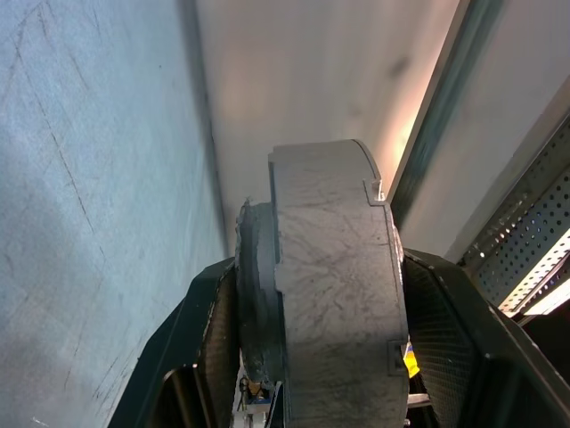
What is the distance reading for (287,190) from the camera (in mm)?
89

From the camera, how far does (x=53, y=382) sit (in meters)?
0.153

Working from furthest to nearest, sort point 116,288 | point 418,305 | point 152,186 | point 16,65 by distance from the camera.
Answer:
point 152,186 → point 116,288 → point 16,65 → point 418,305

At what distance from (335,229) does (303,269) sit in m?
0.013

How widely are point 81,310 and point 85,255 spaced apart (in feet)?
0.094

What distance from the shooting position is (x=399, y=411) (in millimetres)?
78

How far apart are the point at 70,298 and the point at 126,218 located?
0.091 m

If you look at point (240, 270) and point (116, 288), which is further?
point (116, 288)

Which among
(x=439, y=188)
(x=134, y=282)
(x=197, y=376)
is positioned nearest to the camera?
(x=197, y=376)

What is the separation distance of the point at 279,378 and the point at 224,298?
0.082 ft

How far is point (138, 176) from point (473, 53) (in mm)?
552

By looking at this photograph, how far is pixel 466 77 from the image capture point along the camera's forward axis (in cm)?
58.7

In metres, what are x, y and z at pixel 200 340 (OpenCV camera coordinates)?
(-0.016, 0.023, 0.066)

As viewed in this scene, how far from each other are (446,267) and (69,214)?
6.71 inches

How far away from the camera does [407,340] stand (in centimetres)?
7.6

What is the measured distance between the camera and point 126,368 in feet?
0.785

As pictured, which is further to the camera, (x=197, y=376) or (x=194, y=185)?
(x=194, y=185)

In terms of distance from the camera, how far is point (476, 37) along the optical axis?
539 millimetres

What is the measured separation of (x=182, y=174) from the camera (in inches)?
18.08

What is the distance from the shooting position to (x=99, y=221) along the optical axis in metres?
0.207

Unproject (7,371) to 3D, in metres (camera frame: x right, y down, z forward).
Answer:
(-0.100, 0.056, 0.124)

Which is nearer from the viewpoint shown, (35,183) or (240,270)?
(240,270)

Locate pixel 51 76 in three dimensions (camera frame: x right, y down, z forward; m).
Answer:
(-0.108, -0.065, 0.159)
